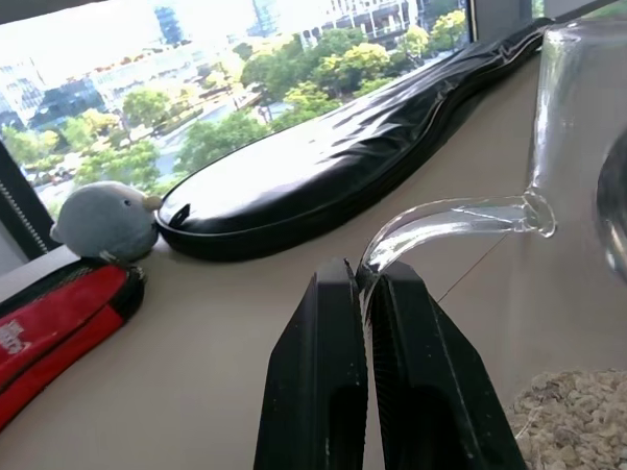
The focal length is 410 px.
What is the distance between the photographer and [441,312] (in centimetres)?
7.5

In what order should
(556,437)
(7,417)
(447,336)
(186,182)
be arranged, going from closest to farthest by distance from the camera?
1. (447,336)
2. (556,437)
3. (7,417)
4. (186,182)

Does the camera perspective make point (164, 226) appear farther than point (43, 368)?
Yes

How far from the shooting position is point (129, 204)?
433mm

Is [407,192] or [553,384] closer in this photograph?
[553,384]

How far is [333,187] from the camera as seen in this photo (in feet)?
1.287

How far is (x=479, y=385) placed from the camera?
6.2cm

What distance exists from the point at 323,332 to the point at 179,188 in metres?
0.526

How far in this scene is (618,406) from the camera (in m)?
0.158

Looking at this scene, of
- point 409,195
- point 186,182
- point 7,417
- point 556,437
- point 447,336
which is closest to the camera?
point 447,336

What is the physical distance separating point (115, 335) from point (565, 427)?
31.7cm

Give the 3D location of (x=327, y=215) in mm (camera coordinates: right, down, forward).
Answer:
(13, -18, 374)

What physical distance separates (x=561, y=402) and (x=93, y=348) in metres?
0.325

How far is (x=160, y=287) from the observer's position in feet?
1.269

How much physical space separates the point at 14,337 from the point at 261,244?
0.690ft

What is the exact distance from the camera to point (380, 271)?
8.6 centimetres

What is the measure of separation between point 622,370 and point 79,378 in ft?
1.095

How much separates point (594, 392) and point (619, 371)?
0.055 ft

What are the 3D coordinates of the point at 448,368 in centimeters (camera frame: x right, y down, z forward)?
(2.1, 2.1, 6.3)

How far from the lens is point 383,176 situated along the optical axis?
0.399m

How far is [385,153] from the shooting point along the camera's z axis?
424 mm

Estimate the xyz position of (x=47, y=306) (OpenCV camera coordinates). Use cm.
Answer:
(-23.0, 6.2, 35.3)

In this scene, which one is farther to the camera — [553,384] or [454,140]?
[454,140]
